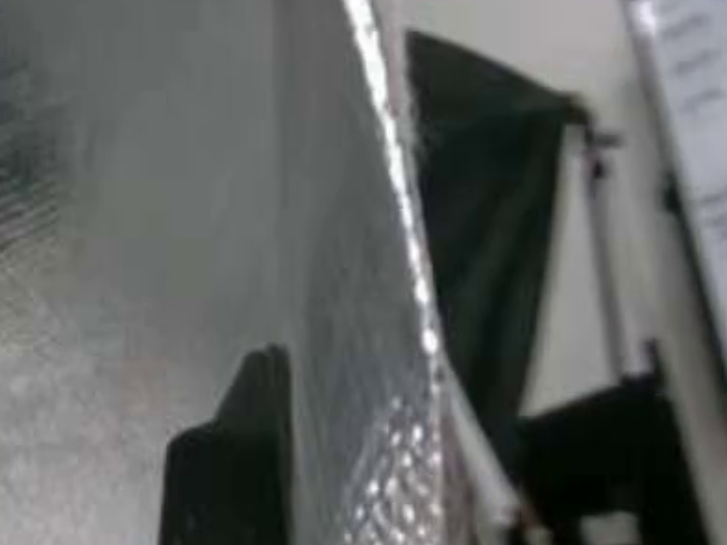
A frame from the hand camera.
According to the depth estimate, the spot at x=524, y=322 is 1.36 m from the camera.
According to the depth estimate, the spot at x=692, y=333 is 2.58 m from the camera.
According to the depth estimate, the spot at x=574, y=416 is 2.68 m from the camera.
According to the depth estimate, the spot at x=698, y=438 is 2.61 m from the camera.
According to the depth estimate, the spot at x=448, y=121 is 1.38 m from the camera.
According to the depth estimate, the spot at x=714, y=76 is 2.42 m from the camera.
